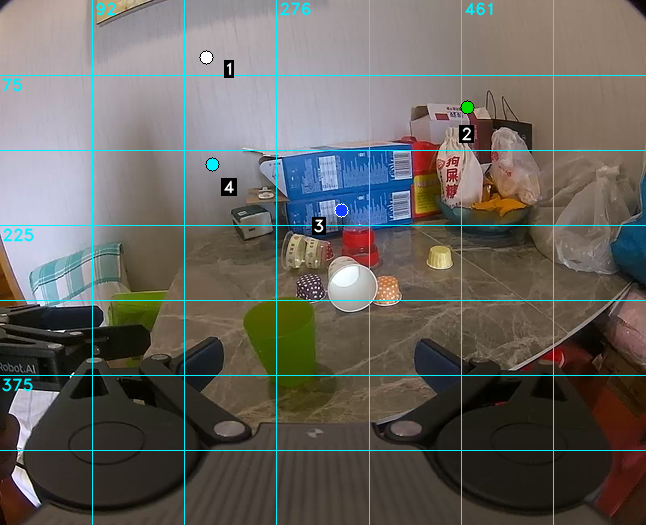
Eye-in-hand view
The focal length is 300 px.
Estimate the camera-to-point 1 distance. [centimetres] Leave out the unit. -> 68.5
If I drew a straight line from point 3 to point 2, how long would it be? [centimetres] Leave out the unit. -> 59.6
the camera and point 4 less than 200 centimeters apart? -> Yes.
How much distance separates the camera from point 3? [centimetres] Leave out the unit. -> 69.8
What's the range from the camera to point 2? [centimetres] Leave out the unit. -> 80.0
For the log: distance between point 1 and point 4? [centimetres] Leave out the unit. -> 34.5
